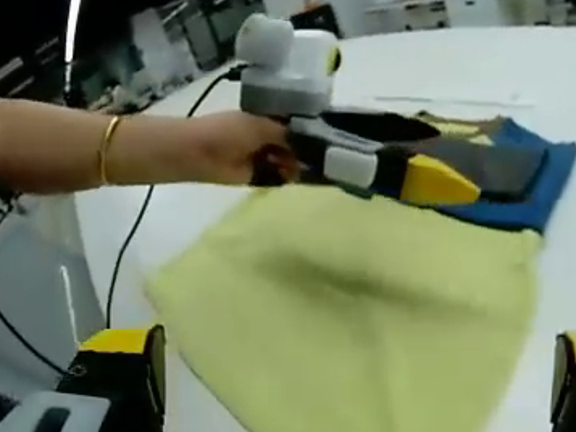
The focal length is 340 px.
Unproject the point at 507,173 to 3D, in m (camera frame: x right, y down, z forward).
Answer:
(0.212, -0.038, 0.283)

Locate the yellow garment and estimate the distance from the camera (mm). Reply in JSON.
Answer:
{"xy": [365, 326], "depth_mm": 234}

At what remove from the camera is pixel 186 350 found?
284 mm

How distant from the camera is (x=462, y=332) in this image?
195mm

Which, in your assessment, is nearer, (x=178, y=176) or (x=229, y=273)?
(x=178, y=176)

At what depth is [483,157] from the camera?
32.2cm

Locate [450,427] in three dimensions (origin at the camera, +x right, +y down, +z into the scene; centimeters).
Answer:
(8.3, 12.4, 15.1)

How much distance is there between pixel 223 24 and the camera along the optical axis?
15.618 feet

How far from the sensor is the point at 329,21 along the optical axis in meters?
2.547

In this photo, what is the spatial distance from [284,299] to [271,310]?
0.049 feet

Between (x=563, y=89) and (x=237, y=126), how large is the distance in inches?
19.30

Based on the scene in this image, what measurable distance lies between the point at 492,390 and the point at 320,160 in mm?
183

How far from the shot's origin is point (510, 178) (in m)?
0.276

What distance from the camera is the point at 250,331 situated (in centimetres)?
27.4

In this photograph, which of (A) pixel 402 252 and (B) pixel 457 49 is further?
(B) pixel 457 49

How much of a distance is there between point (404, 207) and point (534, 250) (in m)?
0.138

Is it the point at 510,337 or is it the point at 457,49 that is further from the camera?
the point at 457,49

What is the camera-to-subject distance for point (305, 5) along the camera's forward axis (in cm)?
262.3
